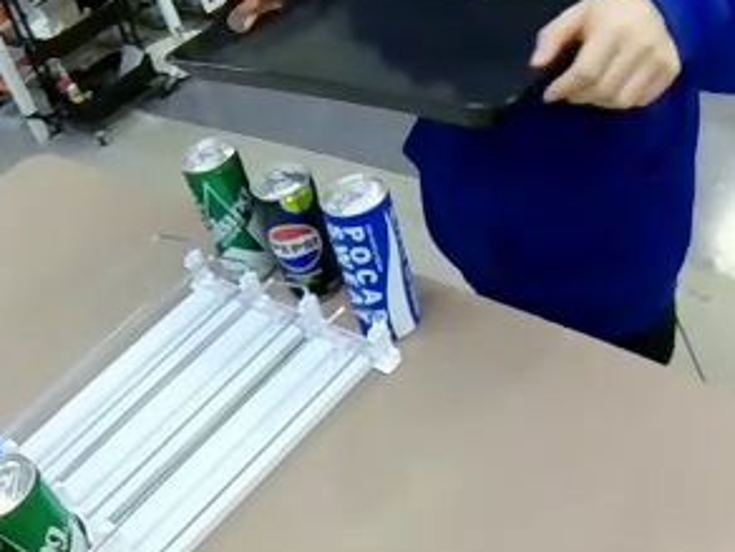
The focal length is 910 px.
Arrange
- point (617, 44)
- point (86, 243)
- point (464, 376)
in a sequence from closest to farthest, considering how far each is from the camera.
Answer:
point (617, 44) < point (464, 376) < point (86, 243)

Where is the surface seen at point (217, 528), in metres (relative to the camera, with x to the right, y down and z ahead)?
(-0.105, 0.179, 0.630)

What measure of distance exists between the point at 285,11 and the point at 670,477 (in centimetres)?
59.6

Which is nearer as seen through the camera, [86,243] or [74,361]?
[74,361]

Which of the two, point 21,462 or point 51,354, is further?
point 51,354

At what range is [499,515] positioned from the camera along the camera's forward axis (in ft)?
1.935

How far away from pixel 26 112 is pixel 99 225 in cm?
247.2

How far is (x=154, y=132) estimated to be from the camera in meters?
3.102

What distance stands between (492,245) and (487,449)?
37.3cm

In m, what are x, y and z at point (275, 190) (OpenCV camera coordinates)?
(-0.073, -0.070, 0.737)

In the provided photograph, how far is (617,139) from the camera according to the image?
82.2 centimetres

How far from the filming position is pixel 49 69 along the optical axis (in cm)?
309.1

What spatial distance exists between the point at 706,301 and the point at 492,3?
1.344m

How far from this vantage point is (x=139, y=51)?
3.339 metres

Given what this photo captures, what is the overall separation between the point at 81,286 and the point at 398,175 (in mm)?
1699

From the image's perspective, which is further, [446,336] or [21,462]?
[446,336]

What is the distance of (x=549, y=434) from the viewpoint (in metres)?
0.631

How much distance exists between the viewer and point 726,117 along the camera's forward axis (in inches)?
97.02

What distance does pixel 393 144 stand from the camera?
2.660 metres

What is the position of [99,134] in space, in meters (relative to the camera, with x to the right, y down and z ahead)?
(-0.957, -0.530, 3.216)

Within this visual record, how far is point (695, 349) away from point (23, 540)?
161.3 centimetres

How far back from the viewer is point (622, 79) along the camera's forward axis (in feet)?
1.970

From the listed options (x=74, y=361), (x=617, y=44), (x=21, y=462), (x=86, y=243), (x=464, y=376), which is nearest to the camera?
(x=21, y=462)
